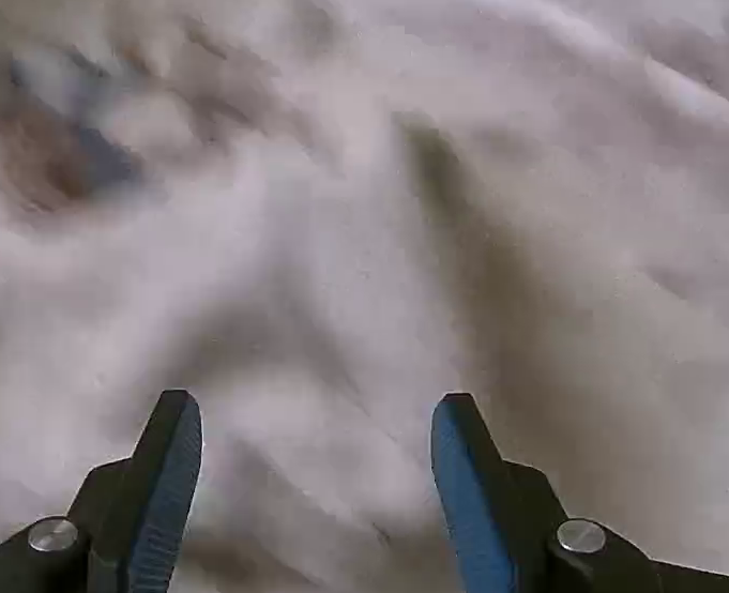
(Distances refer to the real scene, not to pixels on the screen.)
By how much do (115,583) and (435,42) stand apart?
22.1 centimetres

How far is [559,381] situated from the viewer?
0.230 m

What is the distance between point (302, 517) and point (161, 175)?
0.168 metres

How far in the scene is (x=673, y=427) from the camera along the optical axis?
0.214 m

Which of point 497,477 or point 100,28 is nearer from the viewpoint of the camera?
point 497,477

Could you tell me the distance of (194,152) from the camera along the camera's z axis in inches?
11.28

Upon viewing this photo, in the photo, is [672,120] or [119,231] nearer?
[672,120]

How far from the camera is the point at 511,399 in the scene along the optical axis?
0.236 m

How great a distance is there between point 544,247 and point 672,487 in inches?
3.94

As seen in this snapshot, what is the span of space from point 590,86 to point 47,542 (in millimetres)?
213

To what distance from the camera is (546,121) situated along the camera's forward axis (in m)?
0.223

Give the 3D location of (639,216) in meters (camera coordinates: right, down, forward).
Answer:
(0.094, -0.025, 0.212)

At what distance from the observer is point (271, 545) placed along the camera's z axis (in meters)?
0.279

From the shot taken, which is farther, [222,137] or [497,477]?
[222,137]

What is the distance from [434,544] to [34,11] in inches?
14.10

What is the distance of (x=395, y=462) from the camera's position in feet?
0.833

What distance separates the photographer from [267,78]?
270 mm

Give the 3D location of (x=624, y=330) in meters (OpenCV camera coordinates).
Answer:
(0.091, 0.013, 0.220)

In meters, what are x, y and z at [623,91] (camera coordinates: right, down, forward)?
(0.091, -0.069, 0.210)

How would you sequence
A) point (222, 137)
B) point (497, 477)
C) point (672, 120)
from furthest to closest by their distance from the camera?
point (222, 137) → point (672, 120) → point (497, 477)

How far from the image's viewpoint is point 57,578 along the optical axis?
71mm

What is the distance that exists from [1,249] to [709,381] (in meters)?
0.359

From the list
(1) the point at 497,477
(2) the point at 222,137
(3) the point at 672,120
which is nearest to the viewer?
(1) the point at 497,477
